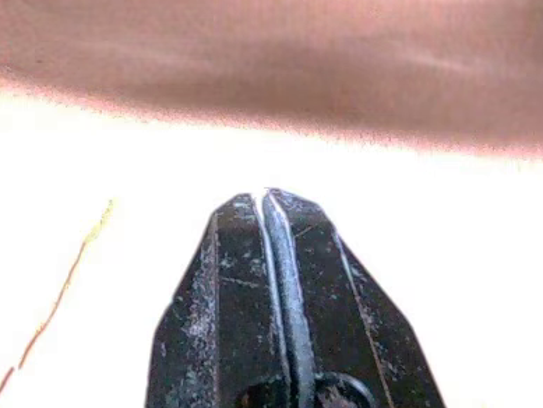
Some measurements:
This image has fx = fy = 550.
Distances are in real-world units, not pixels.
* **Euclidean distance the spot at pixel 182,284 to the spot at pixel 267,201:** 22 mm
* **range to the spot at pixel 286,250:** 78 mm
* **the spot at pixel 310,260 z-depth:** 76 mm
* **Distance (the spot at pixel 286,250, the spot at pixel 191,351):** 20 mm
